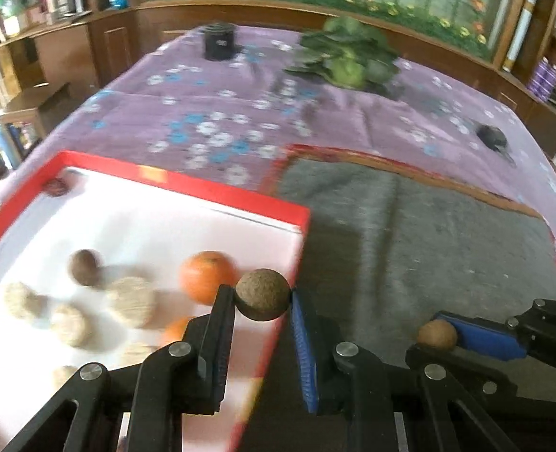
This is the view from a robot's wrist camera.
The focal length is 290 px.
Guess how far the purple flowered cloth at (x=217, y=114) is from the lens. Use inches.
13.3 inches
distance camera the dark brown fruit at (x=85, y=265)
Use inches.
6.4 inches
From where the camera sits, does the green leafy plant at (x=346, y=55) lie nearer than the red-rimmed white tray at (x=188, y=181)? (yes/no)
No
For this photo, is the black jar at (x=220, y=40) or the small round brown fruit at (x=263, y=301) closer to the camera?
The small round brown fruit
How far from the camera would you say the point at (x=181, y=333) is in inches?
5.5 inches
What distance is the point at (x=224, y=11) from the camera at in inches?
40.2 inches
